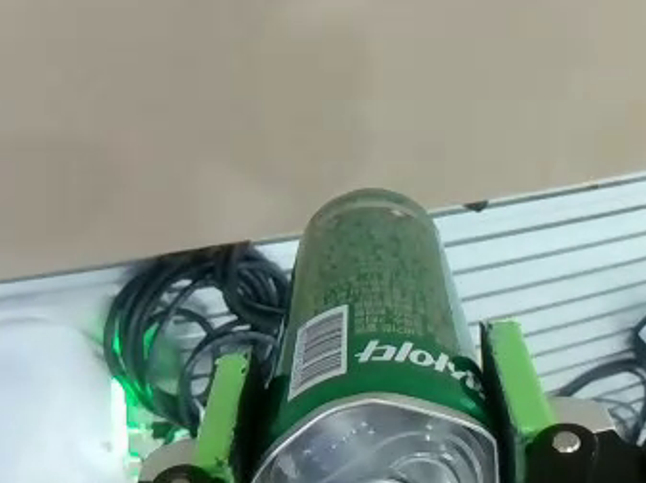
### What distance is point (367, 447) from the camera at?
About 11.5 centimeters

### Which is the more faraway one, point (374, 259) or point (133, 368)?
Point (133, 368)

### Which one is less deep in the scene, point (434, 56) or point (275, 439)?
Point (275, 439)

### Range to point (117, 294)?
About 45.9 centimeters

